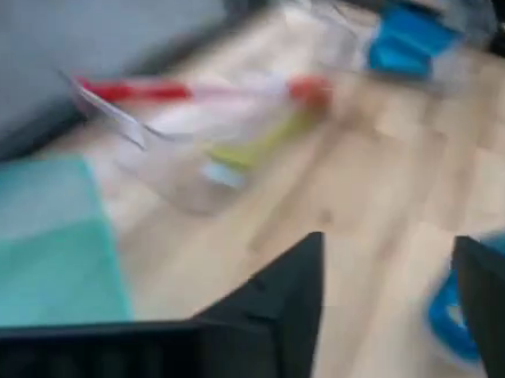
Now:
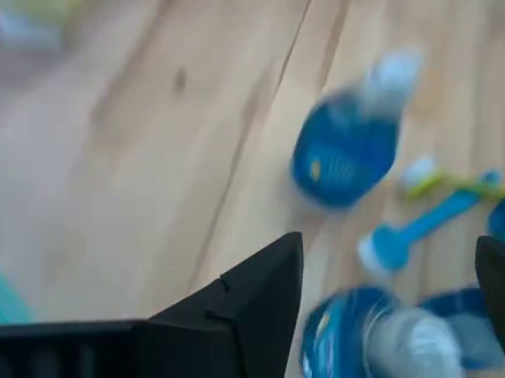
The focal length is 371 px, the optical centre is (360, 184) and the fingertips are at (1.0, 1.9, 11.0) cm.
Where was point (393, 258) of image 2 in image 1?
out of view
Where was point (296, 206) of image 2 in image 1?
[430, 354]
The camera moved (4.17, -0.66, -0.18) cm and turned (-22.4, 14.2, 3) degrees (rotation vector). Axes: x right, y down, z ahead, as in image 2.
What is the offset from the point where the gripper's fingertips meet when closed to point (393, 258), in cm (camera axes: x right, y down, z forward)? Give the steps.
Same point in image 1: out of view, so can't triangulate
Estimated depth: about 32.6 cm
Right of the camera = (x - centre x) * depth / focal length = (393 - 360) * 32.6 / 371 = 2.9 cm
Down from the camera = (y - centre y) * depth / focal length = (258 - 184) * 32.6 / 371 = 6.5 cm
Offset = (right, down, depth) - fingertips = (2.9, 6.5, 32.6) - (1.0, 1.9, 11.0) = (1.9, 4.6, 21.6) cm
Would closing now pinch that exact spot? no
